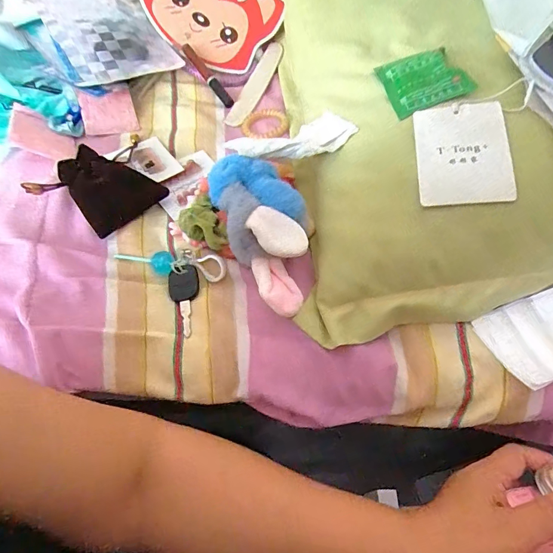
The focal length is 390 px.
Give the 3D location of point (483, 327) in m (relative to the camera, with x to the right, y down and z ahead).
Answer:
(0.163, 0.040, 0.308)

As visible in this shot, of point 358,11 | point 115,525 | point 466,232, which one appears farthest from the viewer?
point 358,11

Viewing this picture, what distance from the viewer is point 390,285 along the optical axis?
0.987 ft

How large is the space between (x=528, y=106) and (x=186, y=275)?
30.6cm

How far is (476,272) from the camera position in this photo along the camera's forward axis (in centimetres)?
29.4

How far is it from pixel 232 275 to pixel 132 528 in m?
0.186

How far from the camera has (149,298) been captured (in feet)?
1.075

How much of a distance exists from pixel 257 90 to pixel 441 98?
0.728 feet

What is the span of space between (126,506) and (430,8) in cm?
52.3

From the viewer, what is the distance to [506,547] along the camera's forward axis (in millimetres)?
241

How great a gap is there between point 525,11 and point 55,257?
493mm

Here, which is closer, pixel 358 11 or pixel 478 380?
pixel 478 380

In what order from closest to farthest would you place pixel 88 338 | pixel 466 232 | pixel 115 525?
pixel 115 525
pixel 466 232
pixel 88 338

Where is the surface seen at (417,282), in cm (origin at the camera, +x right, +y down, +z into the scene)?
(10.7, 0.5, 29.8)

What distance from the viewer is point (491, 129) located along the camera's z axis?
298 millimetres

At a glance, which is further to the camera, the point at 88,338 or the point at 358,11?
the point at 358,11

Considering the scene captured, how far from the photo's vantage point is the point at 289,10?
497 mm

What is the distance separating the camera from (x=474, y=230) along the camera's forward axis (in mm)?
284

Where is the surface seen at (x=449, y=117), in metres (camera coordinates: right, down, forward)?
(0.138, -0.127, 0.312)

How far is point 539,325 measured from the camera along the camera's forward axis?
0.310 m

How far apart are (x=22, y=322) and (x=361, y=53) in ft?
1.327

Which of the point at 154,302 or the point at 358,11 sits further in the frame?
the point at 358,11

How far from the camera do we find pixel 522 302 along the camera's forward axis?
1.041 ft
